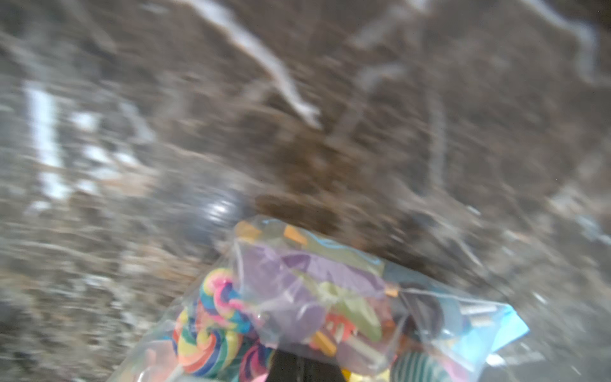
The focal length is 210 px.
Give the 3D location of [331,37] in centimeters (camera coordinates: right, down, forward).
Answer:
(0.9, -4.3, 6.4)

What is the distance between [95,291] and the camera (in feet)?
0.308

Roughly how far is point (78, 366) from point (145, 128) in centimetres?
12.7

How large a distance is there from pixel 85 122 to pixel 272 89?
0.209 feet

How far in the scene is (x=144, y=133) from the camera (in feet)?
0.238

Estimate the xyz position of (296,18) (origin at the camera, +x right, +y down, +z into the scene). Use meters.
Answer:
(-0.002, -0.047, 0.062)

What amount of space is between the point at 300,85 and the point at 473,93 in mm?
55

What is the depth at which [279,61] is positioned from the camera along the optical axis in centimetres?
6.6

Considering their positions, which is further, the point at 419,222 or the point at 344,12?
the point at 419,222

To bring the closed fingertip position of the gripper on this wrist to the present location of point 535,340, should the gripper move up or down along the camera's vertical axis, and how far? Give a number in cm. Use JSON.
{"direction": "down", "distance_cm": 1.7}

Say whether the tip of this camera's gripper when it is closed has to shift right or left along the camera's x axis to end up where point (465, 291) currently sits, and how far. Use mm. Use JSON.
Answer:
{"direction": "right", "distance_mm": 71}

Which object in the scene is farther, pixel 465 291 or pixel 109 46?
pixel 465 291

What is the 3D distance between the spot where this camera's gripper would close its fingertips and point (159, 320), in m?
0.067

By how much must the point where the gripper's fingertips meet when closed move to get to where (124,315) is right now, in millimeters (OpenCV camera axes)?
(-82, 4, 3)

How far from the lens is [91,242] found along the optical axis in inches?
3.39

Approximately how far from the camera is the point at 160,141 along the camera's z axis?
0.241 feet

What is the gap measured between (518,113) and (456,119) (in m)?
0.020

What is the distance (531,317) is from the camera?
0.324ft

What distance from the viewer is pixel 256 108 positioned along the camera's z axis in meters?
0.070

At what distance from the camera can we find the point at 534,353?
4.18 inches

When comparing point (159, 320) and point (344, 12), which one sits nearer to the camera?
point (344, 12)

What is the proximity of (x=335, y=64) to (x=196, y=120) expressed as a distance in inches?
1.88

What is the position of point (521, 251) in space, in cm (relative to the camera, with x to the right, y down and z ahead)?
(9.0, 2.3, 8.7)

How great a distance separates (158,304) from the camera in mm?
97
